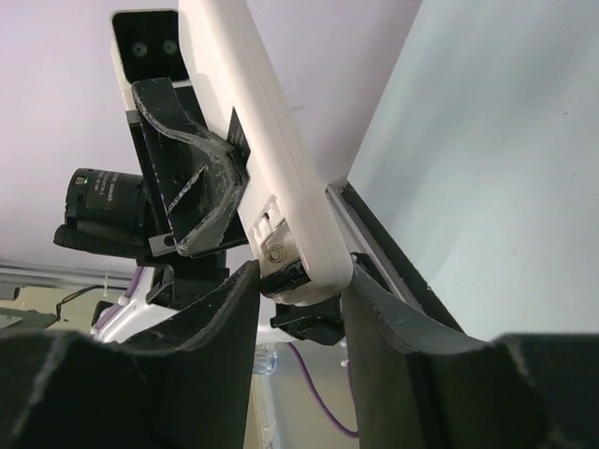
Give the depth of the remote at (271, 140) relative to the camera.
About 4.6 in.
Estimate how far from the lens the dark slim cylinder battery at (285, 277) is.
About 5.1 in.
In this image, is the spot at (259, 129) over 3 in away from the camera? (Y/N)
Y.
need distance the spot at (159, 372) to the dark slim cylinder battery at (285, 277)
About 3.3 in.
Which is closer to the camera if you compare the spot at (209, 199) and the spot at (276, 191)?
The spot at (276, 191).
